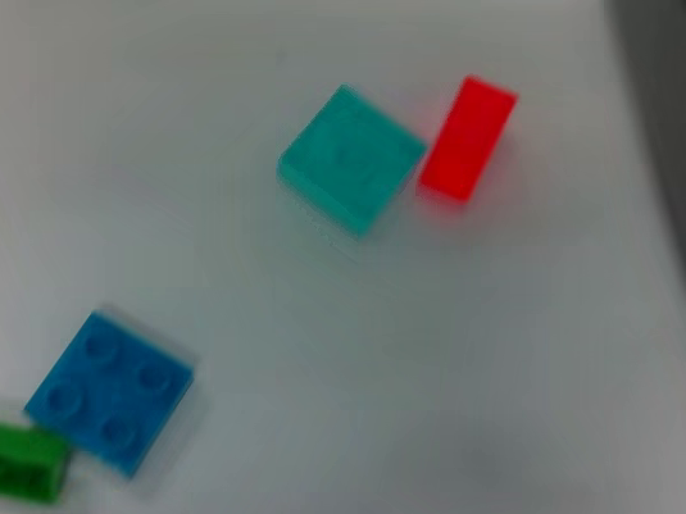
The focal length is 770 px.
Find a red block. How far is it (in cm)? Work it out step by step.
Pixel: (482, 108)
Opposite edges: (442, 193), (492, 86)
Apparent span = sqrt((492 - 442)^2 + (193 - 86)^2) = 118 px
True span: about 3.2 cm
Distance = focal length * true span / apparent span = 770 * 3.2 / 118 = 20.9 cm
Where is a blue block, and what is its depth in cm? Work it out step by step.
Pixel: (112, 391)
Opposite edges: (57, 361), (163, 425)
Apparent span = sqrt((163 - 57)^2 + (425 - 361)^2) = 124 px
True span: about 3.1 cm
Distance = focal length * true span / apparent span = 770 * 3.1 / 124 = 19.2 cm
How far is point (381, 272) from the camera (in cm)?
22.1
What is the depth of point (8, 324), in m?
0.21
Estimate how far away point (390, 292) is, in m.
0.22
